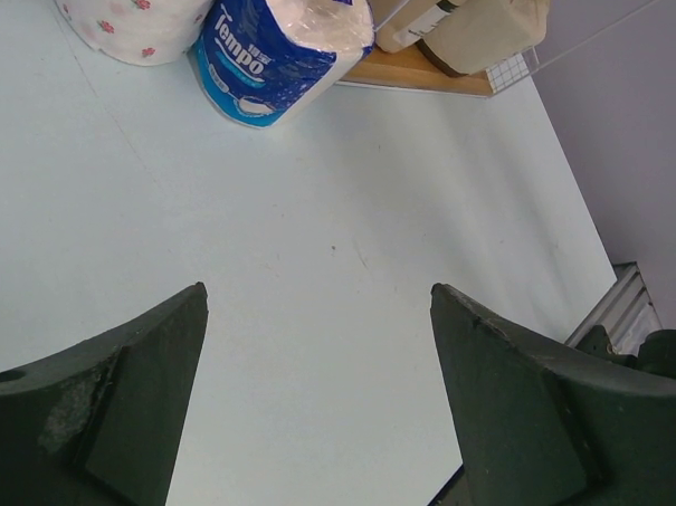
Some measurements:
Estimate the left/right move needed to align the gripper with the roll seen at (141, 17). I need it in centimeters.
left: 11.7
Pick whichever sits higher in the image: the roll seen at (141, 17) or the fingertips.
the roll seen at (141, 17)
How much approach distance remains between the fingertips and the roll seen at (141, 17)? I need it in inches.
8.5
